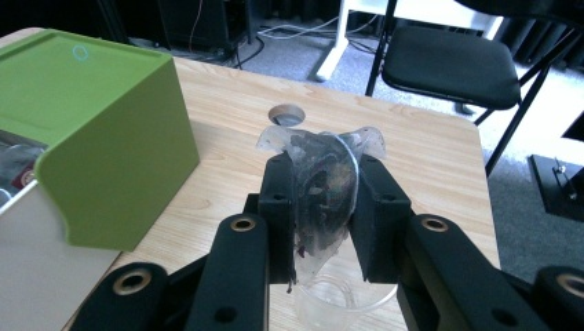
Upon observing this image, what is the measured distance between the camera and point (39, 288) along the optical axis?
0.626 feet

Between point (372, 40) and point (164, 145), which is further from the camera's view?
point (372, 40)

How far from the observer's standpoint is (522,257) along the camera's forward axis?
3.085 feet

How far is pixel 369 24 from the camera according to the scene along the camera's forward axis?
6.341 feet

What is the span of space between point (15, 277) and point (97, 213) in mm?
55

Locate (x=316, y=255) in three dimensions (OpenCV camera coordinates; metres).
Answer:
(0.008, 0.030, 0.101)

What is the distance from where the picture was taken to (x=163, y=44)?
155.9cm

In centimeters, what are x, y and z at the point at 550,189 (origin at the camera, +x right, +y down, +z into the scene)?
(96.2, 9.1, 110.5)

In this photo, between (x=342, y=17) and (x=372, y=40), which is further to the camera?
(x=372, y=40)

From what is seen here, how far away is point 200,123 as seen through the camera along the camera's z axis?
15.31 inches

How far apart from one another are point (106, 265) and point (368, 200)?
9.81 inches

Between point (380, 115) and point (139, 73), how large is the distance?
0.303 meters

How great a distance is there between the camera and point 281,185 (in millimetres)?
83

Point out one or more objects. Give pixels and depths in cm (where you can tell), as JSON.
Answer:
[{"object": "green lid", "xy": [103, 130], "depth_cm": 20.1}, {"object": "small clear plastic cup", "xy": [342, 297]}]

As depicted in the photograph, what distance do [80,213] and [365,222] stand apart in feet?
0.658

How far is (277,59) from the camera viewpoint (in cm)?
175.2

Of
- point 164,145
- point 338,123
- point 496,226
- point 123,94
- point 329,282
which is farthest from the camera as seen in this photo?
point 496,226

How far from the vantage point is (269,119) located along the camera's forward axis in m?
0.399
